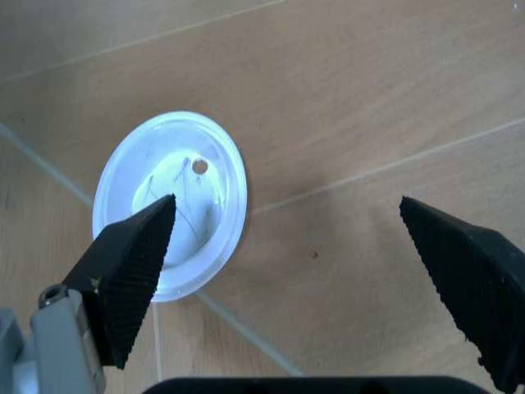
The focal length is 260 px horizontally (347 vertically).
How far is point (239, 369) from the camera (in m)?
0.141
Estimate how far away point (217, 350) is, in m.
0.144
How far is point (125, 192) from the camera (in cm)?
16.2
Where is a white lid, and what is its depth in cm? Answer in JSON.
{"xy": [179, 153], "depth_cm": 16.7}
